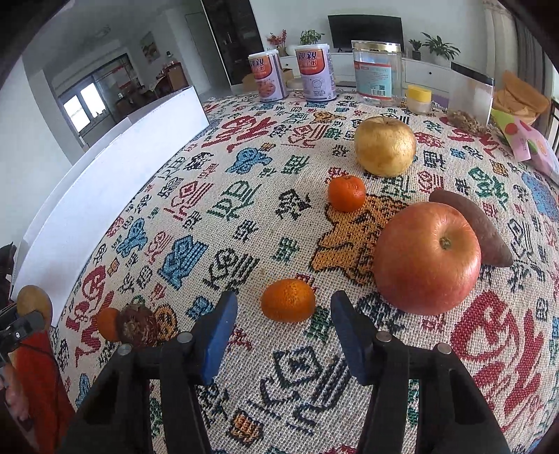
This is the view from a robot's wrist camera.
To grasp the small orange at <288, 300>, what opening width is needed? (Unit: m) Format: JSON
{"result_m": 0.032}
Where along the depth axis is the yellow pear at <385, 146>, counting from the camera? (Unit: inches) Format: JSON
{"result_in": 6.3}
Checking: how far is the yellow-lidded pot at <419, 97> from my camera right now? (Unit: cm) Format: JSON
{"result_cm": 24.9}
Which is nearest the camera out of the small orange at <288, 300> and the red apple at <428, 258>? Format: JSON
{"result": "red apple"}
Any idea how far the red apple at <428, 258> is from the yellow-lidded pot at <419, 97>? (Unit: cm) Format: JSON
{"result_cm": 34.0}
